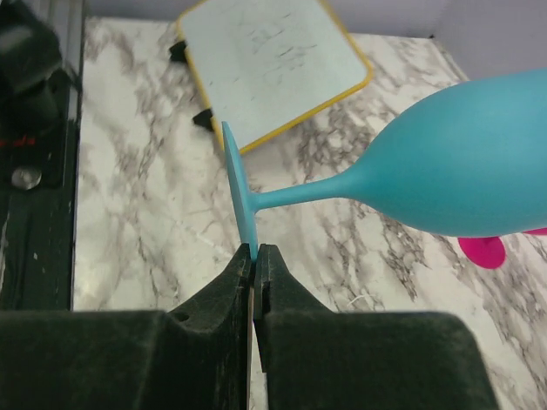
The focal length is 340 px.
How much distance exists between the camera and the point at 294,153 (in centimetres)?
50.4

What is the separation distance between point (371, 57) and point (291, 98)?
33.9 cm

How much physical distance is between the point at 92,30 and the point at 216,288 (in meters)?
0.62

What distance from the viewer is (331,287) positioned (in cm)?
40.5

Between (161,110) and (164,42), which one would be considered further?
(164,42)

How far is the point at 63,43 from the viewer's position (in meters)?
0.53

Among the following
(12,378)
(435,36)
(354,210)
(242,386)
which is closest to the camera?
(12,378)

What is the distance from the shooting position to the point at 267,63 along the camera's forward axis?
470 millimetres

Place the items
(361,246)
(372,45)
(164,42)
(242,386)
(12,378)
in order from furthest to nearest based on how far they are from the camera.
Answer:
(372,45) → (164,42) → (361,246) → (242,386) → (12,378)

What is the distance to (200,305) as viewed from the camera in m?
0.08

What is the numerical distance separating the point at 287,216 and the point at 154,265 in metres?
0.17

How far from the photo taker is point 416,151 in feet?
0.48

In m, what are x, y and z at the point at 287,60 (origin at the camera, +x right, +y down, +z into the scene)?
(0.018, -0.194, 0.461)

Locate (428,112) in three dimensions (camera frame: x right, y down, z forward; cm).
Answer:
(6.8, -4.1, 15.0)

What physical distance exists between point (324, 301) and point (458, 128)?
290 mm

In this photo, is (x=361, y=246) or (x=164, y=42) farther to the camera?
(x=164, y=42)

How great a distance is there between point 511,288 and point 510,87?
41.6 centimetres

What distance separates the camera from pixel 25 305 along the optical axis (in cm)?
32.8

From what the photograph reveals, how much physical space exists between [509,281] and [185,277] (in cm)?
42.8

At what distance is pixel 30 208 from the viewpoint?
377mm

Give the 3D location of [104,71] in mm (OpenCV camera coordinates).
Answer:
(-255, -201, 513)

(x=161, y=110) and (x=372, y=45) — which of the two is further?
(x=372, y=45)

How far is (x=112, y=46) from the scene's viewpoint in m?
0.55
